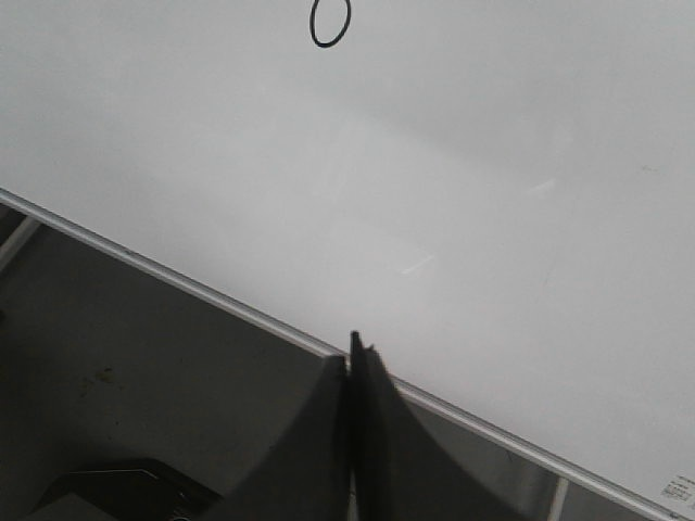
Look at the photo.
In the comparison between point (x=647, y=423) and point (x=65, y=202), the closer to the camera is point (x=647, y=423).
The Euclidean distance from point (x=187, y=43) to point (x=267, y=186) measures 12 cm.
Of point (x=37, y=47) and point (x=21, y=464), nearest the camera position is point (x=37, y=47).
